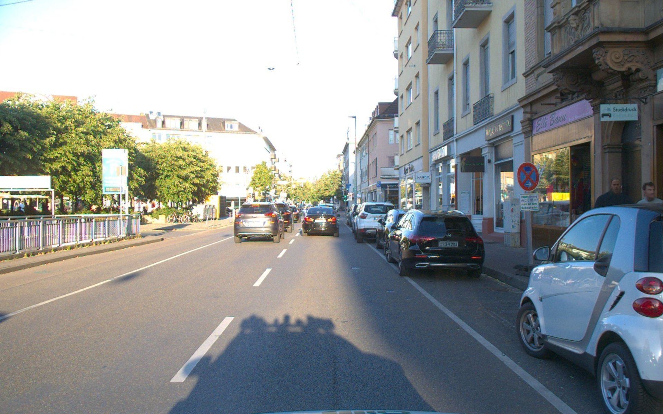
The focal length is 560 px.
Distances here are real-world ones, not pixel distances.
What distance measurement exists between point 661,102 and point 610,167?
234cm

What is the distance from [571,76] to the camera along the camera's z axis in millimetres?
12646

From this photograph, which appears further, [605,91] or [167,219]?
[167,219]

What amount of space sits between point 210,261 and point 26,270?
4744mm

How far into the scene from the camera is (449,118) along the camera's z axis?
2861 centimetres

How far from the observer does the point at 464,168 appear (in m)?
22.1

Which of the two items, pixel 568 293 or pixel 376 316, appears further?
pixel 376 316

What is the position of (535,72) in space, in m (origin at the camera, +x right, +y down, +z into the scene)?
(5.97, -3.75, 16.77)

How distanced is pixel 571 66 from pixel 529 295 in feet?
27.4

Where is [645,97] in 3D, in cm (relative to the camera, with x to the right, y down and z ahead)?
(603, -198, 1089)

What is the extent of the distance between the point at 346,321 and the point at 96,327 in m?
3.22

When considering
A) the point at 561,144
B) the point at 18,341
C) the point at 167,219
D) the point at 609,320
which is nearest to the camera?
the point at 609,320

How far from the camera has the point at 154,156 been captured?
47516mm

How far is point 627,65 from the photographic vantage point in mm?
10771

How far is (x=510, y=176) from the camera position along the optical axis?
2562 cm

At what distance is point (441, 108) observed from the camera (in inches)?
1196

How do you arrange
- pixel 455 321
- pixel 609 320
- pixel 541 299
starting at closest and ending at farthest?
pixel 609 320 < pixel 541 299 < pixel 455 321

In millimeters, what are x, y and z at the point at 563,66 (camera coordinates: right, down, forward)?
(5119, -2958, 12606)

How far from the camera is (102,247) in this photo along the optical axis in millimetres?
21245

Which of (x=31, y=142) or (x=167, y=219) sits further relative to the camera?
(x=167, y=219)

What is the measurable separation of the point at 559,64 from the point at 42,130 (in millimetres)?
29853

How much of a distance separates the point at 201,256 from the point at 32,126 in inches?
824

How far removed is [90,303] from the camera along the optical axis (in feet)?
29.6
